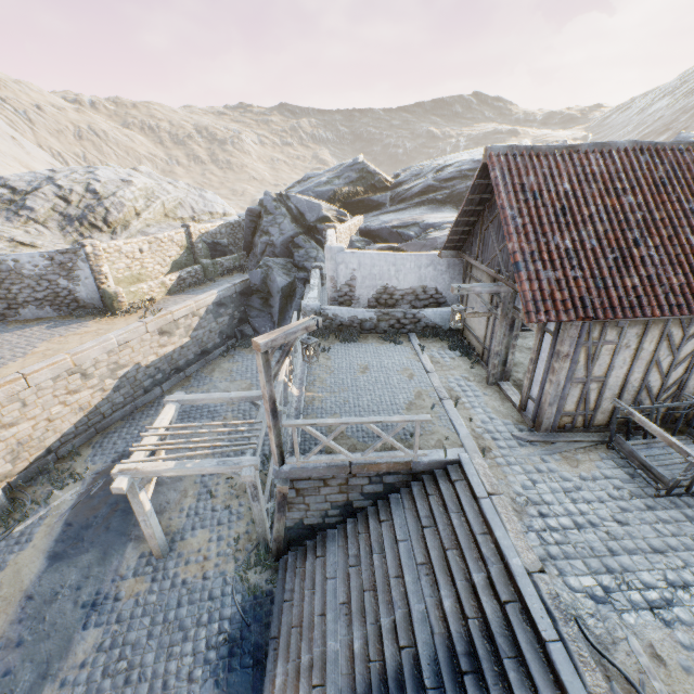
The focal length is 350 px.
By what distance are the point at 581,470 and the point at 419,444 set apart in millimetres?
3301

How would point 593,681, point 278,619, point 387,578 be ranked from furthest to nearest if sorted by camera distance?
point 278,619, point 387,578, point 593,681

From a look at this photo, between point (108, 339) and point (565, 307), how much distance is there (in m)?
15.3

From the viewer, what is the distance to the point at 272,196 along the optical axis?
73.6 feet

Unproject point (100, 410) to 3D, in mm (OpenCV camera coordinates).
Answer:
(-9753, 2508, 13719)

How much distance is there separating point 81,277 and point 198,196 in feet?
54.3

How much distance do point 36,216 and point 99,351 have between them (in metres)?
13.8

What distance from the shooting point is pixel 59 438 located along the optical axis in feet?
40.9

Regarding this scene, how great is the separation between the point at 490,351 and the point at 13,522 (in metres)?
14.8

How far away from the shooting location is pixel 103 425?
13.8m

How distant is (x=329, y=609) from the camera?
6.93m

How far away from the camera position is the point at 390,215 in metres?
23.8

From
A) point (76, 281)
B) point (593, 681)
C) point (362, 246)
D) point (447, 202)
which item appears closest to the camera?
point (593, 681)

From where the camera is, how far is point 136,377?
590 inches

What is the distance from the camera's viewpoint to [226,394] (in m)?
10.4

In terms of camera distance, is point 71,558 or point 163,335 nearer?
point 71,558

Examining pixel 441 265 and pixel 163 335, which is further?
pixel 163 335

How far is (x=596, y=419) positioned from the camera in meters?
7.99

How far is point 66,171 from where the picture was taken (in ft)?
83.1

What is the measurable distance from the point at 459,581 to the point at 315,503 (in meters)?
3.48

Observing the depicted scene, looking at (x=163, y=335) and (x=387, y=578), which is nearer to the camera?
(x=387, y=578)

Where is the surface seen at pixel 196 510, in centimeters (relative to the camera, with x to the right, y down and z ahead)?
(-450, 489, 1041)

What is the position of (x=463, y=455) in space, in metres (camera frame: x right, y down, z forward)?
(2.54, 2.38, 7.57)
